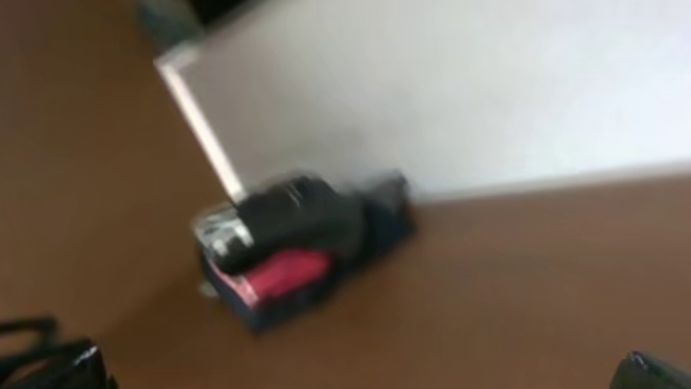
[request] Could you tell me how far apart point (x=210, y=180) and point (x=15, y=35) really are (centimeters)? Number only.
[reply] 43.9
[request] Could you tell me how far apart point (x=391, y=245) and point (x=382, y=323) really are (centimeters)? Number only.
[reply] 17.8
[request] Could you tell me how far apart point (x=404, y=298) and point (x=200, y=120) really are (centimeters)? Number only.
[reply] 71.0
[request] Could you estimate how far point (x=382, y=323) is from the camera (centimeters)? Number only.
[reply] 53.7
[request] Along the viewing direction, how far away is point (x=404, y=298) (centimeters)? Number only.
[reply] 56.1
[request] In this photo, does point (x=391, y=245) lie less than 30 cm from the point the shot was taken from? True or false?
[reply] false
